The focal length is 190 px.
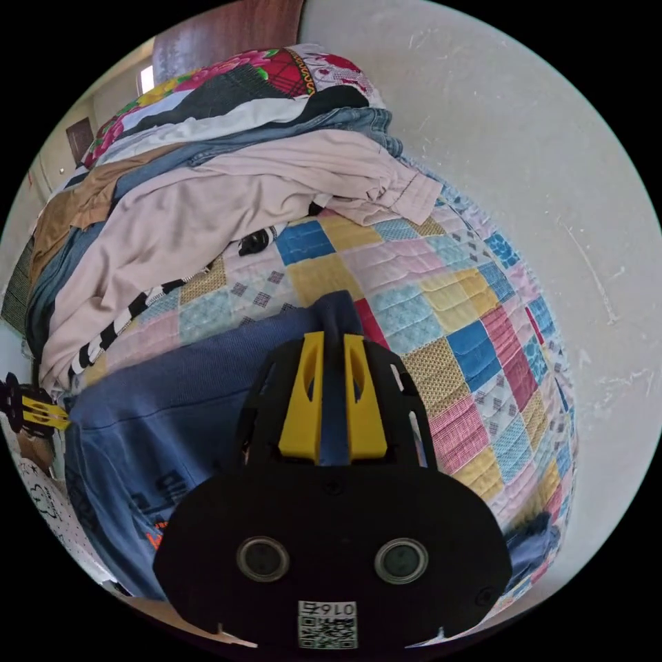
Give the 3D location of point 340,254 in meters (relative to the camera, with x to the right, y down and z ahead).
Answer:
(0.010, -0.096, 0.217)

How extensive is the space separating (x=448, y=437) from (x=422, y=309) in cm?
13.7

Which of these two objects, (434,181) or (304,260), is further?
(434,181)

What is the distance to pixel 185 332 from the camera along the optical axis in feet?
0.558

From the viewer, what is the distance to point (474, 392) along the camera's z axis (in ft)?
0.564

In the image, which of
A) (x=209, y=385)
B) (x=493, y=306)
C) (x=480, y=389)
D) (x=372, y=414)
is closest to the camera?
(x=372, y=414)

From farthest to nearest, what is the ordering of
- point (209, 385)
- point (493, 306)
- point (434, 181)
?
point (434, 181) → point (493, 306) → point (209, 385)

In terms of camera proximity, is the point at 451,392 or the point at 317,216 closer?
the point at 451,392

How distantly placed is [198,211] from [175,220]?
2.9 centimetres

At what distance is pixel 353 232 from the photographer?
0.232 meters

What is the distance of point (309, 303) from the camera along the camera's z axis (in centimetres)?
19.0

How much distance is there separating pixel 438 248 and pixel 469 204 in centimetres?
16.8

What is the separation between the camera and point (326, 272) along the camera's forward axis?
0.674ft

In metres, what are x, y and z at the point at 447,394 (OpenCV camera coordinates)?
(0.115, 0.059, 0.170)

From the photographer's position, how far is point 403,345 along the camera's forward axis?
0.184 meters

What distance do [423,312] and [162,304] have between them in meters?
0.307

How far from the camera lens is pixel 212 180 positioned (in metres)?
0.164

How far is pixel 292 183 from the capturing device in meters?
0.193

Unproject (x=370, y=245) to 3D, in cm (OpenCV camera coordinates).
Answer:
(4.7, -11.2, 22.5)

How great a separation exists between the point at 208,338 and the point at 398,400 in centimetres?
17.2

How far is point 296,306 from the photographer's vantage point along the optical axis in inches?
7.40

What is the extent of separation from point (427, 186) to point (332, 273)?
257mm

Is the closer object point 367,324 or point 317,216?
point 367,324
